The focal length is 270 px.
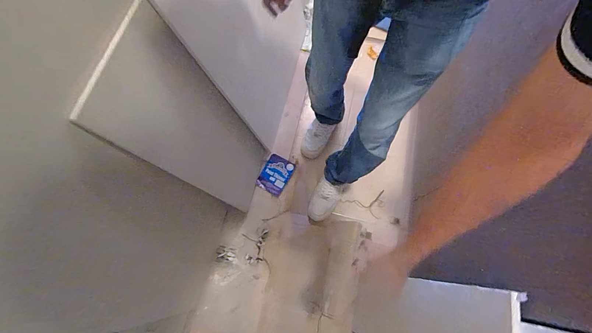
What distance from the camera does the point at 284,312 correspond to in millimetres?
949

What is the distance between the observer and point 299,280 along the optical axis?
0.97 m

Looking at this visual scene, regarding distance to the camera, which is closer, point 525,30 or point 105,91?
point 105,91

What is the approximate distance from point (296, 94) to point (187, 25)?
66.5cm

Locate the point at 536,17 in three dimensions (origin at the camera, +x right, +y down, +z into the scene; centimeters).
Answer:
(51.0, -31.5, 57.8)

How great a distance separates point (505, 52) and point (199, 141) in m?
0.79

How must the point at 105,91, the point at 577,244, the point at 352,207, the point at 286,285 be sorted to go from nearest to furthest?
the point at 577,244
the point at 105,91
the point at 286,285
the point at 352,207

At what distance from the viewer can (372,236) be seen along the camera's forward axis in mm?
1025

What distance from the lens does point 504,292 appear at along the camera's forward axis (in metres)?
0.46

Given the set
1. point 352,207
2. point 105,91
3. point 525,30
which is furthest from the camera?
point 352,207

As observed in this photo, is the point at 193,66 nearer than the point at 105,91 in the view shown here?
No

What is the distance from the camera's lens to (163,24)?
58.4 centimetres

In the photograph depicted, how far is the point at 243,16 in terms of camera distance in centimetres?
82.9

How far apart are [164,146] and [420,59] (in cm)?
58.3

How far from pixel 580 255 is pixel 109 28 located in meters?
0.83

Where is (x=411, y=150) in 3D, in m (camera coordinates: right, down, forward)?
(0.464, -0.066, 1.099)

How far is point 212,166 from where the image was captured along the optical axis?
0.84 metres

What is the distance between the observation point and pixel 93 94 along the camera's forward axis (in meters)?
0.46

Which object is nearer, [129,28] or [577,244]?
[577,244]

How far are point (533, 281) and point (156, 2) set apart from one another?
0.84m

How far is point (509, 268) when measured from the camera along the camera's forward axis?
48.8 cm

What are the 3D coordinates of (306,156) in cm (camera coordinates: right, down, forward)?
(4.2, -4.4, 113.1)

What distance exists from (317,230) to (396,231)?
294 mm
